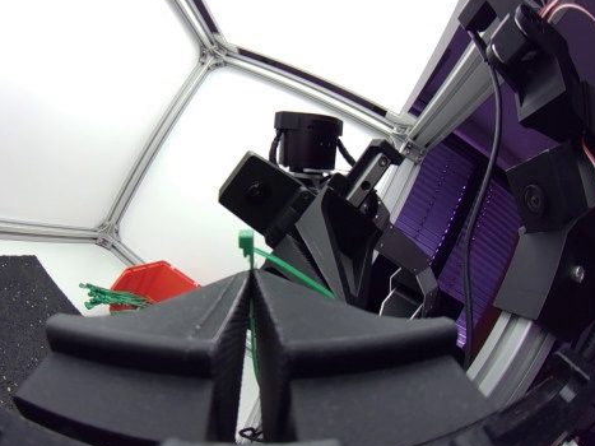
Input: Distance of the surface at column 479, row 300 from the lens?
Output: 91 inches
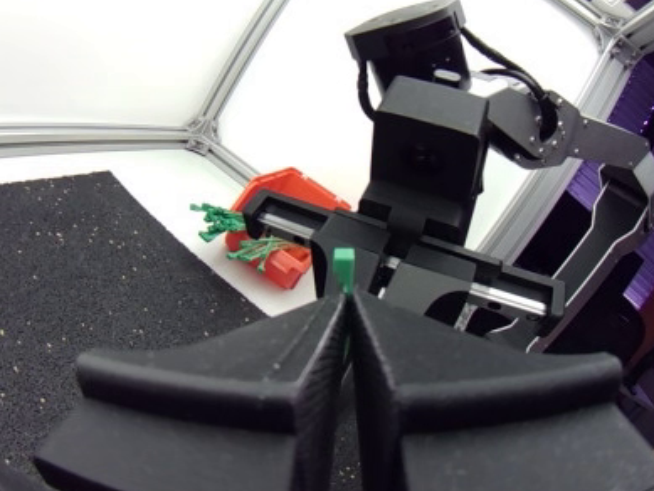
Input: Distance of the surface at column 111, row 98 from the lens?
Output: 23 inches
